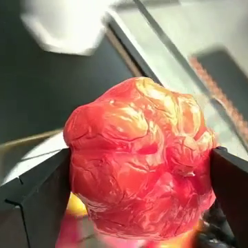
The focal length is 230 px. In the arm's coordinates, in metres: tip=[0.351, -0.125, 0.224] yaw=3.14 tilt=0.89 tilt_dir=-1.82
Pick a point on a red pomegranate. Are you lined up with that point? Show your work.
Red pomegranate: pixel (140, 155)
Where the gripper would land if lowered straight down: (147, 160)
Offset right in the image ~ -0.009 m
Offset up in the image ~ -0.003 m
Image right, in the arm's axes = (cos(yaw), sin(yaw)) = (cos(3.14), sin(3.14)) = (-1.000, 0.002)
Image up, in the arm's axes = (-sin(yaw), cos(yaw)) = (-0.002, -1.000)
Move = offset right * image right + offset up * image up = -0.009 * (-1.000, 0.002) + (-0.003) * (-0.002, -1.000) = (0.009, 0.003) m
Target = tip + move = (0.351, -0.125) + (0.009, 0.003) = (0.360, -0.122) m
Length of the move = sqrt(0.009**2 + 0.003**2) = 0.009 m
Lined up (within 0.02 m)? 0.009 < 0.02, so yes
